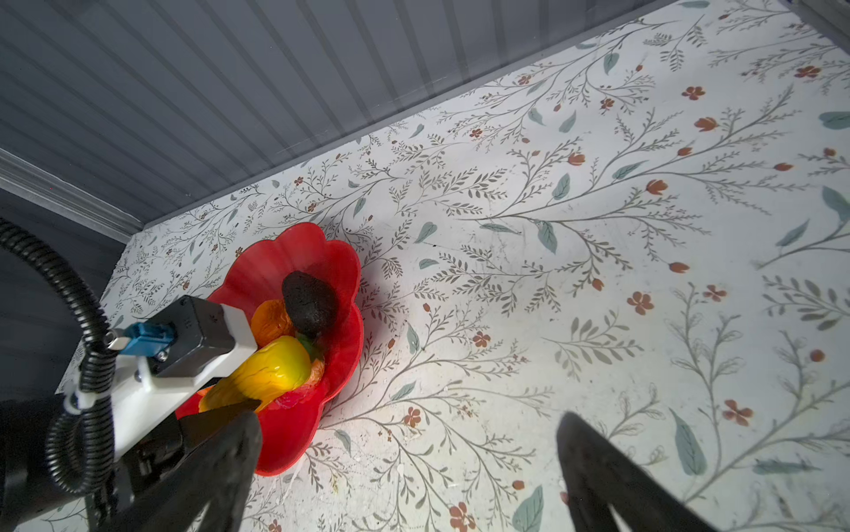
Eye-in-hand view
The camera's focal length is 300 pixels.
Straight-line check: does the small orange round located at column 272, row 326 lie within 10 cm of the fingertips?
nope
In which horizontal direction in the image must the dark avocado be moved to line up with the gripper?
right
Hey, can you tell me whether the gripper is to the left of the red flower-shaped fruit bowl located at column 299, row 250?
nope
